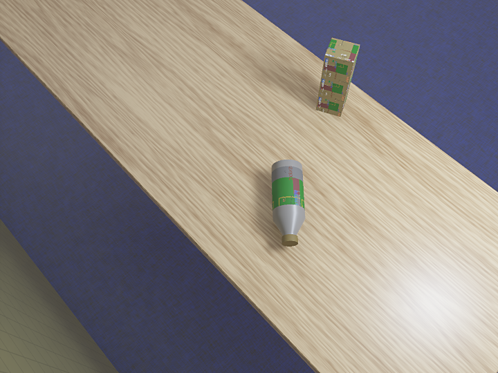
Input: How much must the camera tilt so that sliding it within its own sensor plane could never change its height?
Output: 27°
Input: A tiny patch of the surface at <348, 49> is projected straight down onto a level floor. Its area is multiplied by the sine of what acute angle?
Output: 90°
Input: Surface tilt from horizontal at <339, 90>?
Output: 90°
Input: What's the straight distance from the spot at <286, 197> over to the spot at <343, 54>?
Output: 0.29 m
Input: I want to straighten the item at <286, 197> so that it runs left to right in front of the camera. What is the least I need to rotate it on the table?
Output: 90°
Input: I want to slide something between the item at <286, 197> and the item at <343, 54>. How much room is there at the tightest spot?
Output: 0.16 m
